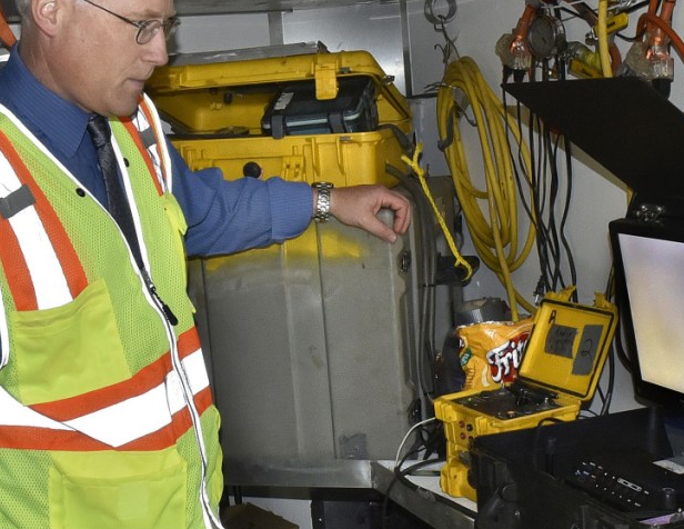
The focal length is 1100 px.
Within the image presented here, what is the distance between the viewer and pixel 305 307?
2553mm

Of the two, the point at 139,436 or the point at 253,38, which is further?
the point at 253,38

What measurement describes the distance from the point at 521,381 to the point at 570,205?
59 centimetres

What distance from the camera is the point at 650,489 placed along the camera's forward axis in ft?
5.56

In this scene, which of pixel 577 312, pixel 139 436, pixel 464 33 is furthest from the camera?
pixel 464 33

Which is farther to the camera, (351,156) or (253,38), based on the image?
(253,38)

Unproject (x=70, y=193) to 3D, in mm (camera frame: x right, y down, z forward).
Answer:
(-446, -115, 1842)

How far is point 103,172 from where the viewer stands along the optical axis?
1.99 metres

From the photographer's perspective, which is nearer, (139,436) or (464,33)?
(139,436)

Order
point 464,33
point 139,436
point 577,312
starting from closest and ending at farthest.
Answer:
point 139,436 < point 577,312 < point 464,33

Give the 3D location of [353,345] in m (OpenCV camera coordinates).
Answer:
(0.03, 0.19, 2.53)

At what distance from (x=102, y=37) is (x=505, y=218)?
4.17 ft

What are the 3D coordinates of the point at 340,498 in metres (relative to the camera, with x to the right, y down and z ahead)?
(0.00, 0.69, 3.25)

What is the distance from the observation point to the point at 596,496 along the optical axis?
67.4 inches

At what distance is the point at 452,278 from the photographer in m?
2.66

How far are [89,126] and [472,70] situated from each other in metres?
1.19

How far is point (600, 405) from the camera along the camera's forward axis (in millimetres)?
2650

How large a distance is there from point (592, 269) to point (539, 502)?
3.11 feet

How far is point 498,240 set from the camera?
9.10 ft

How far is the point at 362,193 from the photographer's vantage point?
2406 millimetres

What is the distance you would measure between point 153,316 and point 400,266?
0.72 metres

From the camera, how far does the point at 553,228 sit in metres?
2.74

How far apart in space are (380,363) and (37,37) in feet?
3.51
